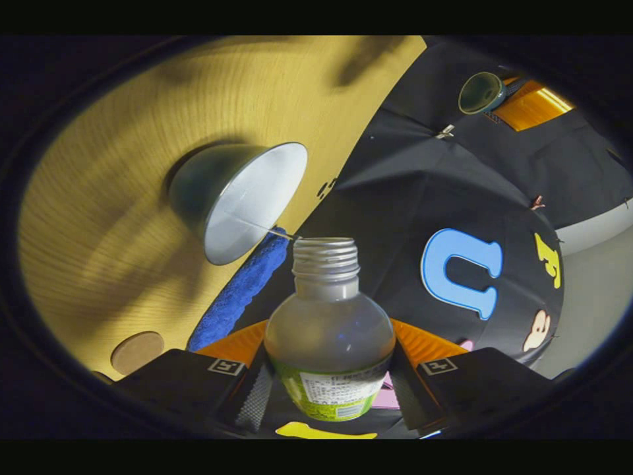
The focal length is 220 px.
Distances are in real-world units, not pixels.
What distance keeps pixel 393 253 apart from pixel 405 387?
544mm

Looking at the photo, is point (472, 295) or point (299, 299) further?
point (472, 295)

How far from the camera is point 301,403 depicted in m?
0.09

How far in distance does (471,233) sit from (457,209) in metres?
0.10

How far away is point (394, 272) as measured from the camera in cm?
56.7

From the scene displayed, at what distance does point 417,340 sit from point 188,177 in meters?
0.15

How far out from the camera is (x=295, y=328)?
0.09 m

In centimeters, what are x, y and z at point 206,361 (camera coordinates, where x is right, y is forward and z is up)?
(-4.9, 7.0, -5.9)

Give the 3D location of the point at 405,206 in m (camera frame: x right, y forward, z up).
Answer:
(0.268, 0.613, 0.113)

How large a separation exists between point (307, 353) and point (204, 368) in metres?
0.05

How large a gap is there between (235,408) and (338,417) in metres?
0.08

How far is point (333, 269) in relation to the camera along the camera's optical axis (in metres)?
0.09

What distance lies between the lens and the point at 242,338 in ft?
0.34

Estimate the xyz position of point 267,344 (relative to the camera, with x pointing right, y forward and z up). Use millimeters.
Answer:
(-25, 93, -59)

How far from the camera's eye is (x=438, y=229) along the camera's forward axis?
22.74 inches

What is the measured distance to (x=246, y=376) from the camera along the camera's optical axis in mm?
71

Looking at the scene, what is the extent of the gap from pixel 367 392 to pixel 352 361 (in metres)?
0.04

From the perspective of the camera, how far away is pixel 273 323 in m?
0.10

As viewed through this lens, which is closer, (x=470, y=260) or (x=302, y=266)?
(x=302, y=266)

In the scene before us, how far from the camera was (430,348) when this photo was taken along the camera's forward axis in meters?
0.08

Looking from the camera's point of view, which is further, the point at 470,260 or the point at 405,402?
the point at 470,260
